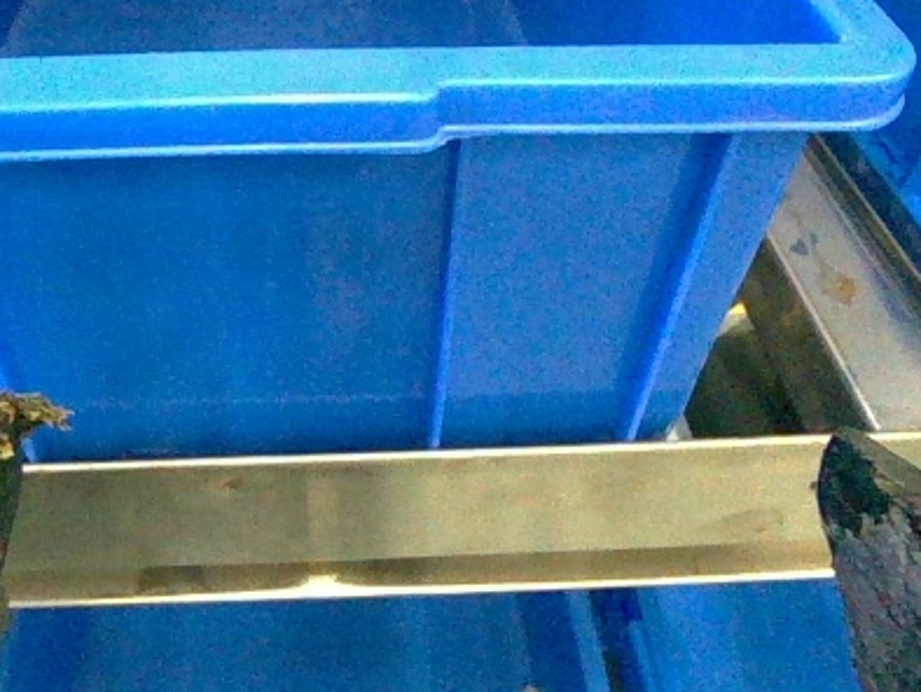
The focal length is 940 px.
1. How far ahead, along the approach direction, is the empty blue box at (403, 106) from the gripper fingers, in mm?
117
